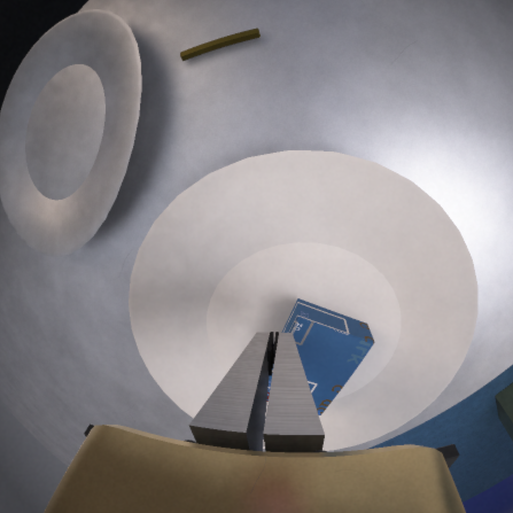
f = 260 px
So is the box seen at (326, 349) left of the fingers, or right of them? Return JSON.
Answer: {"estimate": "right"}
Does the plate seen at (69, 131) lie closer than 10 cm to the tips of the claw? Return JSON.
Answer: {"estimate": false}
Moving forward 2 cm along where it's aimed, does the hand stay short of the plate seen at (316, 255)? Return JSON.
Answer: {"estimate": true}
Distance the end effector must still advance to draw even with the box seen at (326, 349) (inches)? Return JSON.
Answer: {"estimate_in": 0.4}
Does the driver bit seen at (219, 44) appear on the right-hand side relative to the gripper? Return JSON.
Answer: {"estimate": false}
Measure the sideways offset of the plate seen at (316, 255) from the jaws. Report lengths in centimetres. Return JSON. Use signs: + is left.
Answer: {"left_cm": -2.3}
